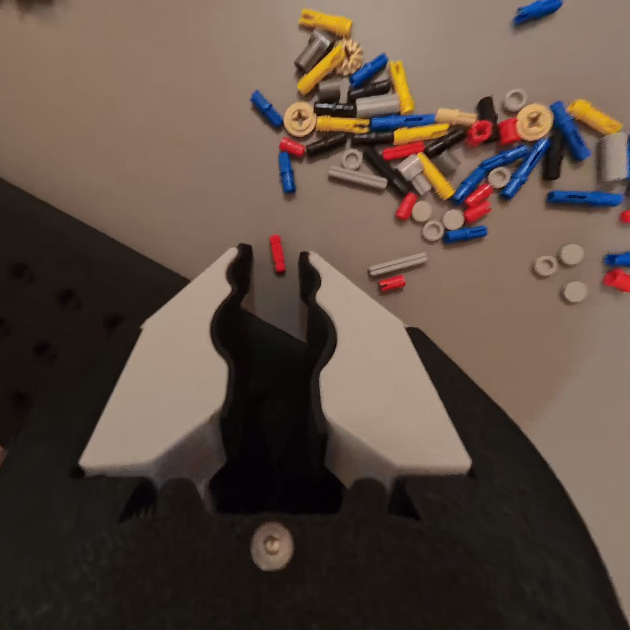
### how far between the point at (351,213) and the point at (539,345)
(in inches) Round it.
approximately 4 inches

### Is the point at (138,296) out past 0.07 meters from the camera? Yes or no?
yes

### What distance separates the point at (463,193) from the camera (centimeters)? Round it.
approximately 15 centimeters

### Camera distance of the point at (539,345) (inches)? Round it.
approximately 6 inches

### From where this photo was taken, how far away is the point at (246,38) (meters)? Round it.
approximately 0.14 meters

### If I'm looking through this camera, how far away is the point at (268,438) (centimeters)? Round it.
approximately 15 centimeters

